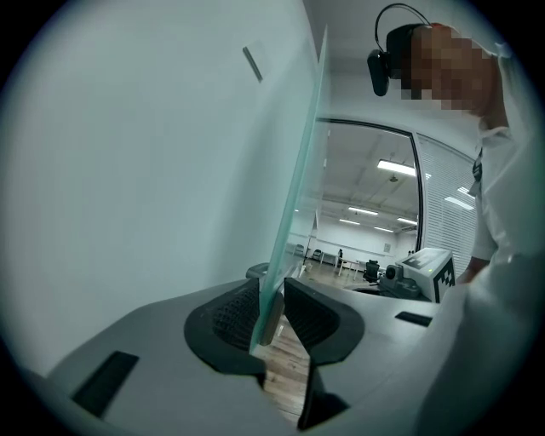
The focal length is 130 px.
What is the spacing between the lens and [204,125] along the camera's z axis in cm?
14.1

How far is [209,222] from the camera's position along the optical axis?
19.1cm

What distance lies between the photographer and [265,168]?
0.999 feet

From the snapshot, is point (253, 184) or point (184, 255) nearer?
point (184, 255)

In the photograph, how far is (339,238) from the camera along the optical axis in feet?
14.353

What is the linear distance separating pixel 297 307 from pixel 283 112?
436 mm

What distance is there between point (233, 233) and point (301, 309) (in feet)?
0.668

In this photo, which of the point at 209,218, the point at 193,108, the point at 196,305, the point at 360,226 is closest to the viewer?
the point at 196,305

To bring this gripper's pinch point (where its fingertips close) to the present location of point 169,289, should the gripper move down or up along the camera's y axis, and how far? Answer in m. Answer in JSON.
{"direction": "down", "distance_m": 0.049}

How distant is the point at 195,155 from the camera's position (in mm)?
145

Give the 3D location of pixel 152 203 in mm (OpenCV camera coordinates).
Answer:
(-130, -15, 109)

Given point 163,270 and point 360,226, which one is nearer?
point 163,270

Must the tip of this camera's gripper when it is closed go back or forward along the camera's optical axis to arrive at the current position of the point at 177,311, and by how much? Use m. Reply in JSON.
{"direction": "back", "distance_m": 0.059}

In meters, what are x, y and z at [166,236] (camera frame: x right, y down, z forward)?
(-0.130, 0.024, 0.132)

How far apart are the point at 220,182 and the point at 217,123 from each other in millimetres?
90

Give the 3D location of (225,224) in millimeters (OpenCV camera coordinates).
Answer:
(-85, 13, 226)

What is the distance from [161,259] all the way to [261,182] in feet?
0.813

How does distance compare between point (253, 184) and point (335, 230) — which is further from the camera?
point (335, 230)

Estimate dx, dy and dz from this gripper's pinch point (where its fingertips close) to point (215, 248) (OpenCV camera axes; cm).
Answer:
(-10.8, 0.2, 10.5)

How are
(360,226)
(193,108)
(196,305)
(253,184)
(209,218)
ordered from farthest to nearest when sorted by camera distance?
1. (360,226)
2. (253,184)
3. (209,218)
4. (193,108)
5. (196,305)

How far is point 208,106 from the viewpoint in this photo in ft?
0.436

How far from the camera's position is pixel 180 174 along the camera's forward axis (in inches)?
5.25

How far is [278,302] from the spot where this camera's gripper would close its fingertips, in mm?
30

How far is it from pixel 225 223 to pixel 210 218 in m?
0.036

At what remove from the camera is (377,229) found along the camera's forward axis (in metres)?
4.031

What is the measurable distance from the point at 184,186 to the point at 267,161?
216 mm

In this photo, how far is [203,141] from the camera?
0.485 ft
